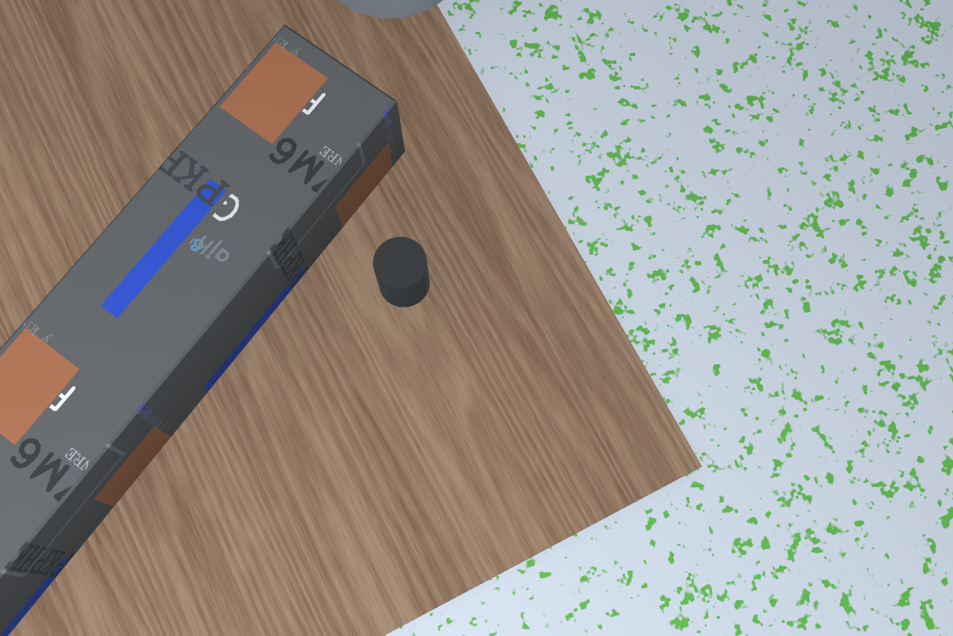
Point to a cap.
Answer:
[401,271]

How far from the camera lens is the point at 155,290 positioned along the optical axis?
1.104 feet

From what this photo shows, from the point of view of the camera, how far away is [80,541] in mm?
351

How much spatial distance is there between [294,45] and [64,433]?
135mm

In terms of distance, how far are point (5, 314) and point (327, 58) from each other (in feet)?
0.44

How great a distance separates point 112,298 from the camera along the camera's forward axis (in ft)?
1.10

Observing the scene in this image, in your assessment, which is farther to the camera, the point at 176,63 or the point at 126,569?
the point at 176,63

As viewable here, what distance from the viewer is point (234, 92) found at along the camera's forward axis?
0.35 meters

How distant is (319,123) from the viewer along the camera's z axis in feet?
1.15

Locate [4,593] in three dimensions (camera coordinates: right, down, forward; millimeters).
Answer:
(-132, 77, 325)

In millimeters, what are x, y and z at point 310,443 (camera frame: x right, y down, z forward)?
(-52, 39, 363)

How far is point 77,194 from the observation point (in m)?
0.39

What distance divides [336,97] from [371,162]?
0.03 meters

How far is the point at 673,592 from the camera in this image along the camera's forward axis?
1.155 feet

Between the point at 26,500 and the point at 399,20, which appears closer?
the point at 26,500

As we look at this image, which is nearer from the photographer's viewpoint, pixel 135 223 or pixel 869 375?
pixel 135 223

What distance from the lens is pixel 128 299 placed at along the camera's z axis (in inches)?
13.21

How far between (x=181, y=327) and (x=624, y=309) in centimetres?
14.0
